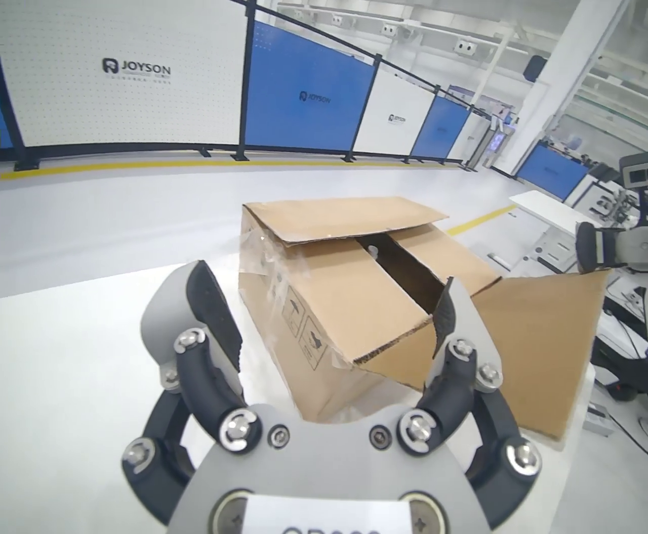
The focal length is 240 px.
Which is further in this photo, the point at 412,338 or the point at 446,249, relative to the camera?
the point at 446,249

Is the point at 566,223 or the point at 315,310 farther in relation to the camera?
the point at 566,223

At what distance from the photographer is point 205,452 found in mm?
239

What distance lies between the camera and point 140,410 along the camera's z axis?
0.815 feet

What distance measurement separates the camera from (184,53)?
1.531 meters

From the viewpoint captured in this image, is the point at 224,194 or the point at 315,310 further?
the point at 224,194

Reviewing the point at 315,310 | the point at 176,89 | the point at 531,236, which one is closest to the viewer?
the point at 315,310

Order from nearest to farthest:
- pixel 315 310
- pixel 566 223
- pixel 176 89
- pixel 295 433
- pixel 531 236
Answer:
pixel 295 433 → pixel 315 310 → pixel 566 223 → pixel 176 89 → pixel 531 236

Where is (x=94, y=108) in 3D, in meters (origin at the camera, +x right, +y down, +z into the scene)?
(-1.527, -1.023, 1.427)

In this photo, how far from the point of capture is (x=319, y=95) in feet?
7.615

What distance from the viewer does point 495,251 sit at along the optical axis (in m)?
2.344

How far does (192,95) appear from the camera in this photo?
67.92 inches

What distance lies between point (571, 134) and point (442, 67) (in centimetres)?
318.3

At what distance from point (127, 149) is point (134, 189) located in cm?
48.4

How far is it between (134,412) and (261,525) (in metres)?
0.297

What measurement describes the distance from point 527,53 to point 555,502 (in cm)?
749.6

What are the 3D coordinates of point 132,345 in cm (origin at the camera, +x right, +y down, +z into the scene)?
(-25.0, 10.0, 29.3)

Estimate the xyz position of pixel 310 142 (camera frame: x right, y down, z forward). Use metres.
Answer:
(-0.225, -1.384, 2.653)

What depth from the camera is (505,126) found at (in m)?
4.929

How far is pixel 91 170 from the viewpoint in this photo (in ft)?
4.929

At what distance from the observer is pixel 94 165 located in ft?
5.078

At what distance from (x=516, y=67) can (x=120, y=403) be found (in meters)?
7.459

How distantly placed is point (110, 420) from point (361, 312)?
0.283 m
